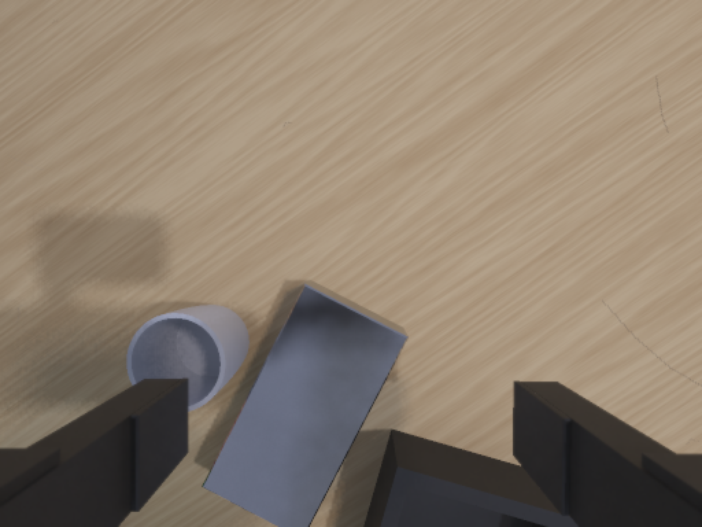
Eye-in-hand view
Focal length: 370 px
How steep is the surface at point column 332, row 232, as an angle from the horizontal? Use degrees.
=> 0
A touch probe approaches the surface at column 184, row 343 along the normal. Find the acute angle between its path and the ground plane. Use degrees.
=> 89
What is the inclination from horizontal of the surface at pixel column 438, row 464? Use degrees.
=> 90
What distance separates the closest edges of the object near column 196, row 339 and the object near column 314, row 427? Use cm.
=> 1
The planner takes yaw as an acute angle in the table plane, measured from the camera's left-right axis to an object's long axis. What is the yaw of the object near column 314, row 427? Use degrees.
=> 63
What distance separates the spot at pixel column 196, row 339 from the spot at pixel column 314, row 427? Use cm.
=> 8
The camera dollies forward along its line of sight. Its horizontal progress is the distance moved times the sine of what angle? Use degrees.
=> 3
